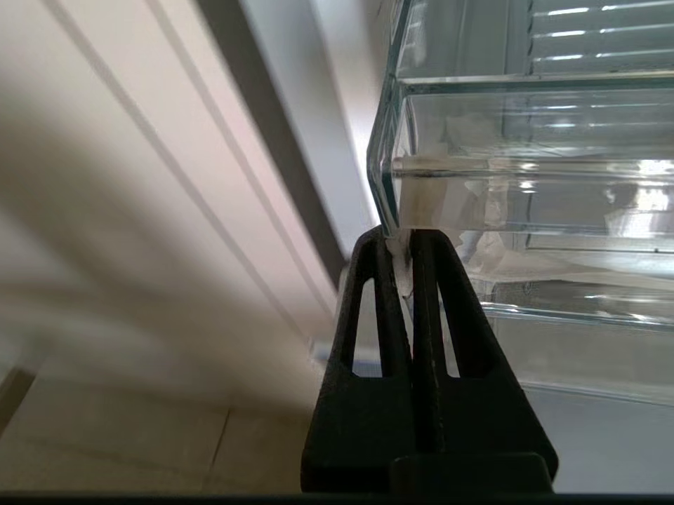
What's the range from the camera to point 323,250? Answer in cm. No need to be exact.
Roughly 37 centimeters.
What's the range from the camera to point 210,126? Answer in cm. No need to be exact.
Roughly 27 centimeters.
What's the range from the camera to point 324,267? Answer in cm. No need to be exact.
Roughly 40 centimeters.
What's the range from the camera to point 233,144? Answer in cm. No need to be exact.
Roughly 28 centimeters.
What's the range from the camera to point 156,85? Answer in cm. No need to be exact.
Roughly 25 centimeters.
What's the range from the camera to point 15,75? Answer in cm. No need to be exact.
Roughly 28 centimeters.
